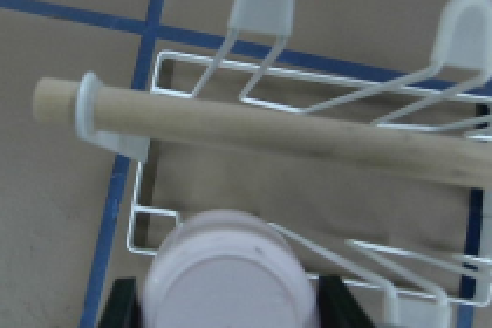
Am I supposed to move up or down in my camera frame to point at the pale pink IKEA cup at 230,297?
Up
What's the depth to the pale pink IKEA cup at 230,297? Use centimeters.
13.8 cm
